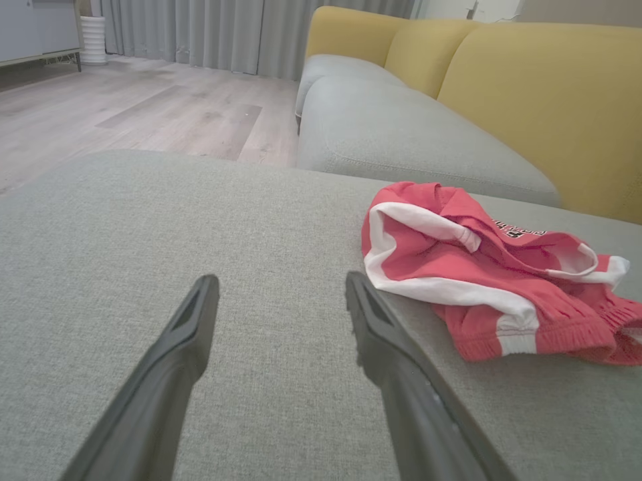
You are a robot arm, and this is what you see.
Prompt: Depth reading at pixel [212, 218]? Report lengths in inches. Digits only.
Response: 12.5

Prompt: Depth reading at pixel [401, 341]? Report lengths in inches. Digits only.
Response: 3.1

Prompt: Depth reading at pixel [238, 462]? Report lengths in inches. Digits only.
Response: 6.2

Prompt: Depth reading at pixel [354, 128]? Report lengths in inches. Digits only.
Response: 31.6

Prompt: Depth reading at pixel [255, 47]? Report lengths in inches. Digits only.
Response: 132.8

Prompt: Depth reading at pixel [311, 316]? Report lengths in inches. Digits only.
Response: 9.3

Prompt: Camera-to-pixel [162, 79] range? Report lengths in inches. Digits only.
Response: 101.9

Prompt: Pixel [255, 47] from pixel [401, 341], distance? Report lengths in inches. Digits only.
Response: 154.8

